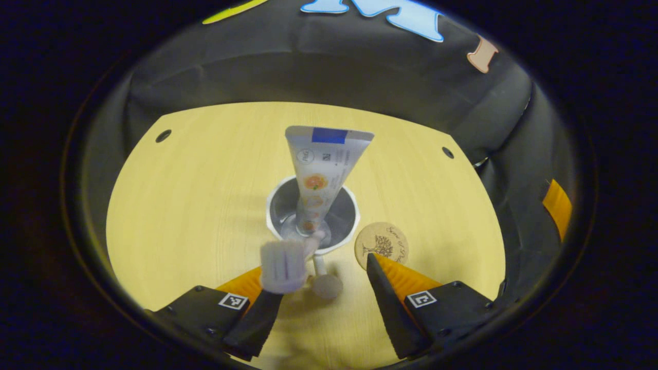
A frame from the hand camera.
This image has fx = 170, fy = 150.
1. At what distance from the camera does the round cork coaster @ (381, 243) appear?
about 242 millimeters
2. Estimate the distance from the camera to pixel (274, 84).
about 388 millimeters
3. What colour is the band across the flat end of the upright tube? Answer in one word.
Blue
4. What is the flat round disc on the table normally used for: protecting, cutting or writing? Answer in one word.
Protecting
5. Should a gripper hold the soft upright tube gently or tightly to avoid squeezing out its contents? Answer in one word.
Gently
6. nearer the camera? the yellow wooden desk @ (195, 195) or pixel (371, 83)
the yellow wooden desk @ (195, 195)
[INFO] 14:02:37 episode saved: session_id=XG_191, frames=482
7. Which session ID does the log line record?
The log line records the session ID XG_191.
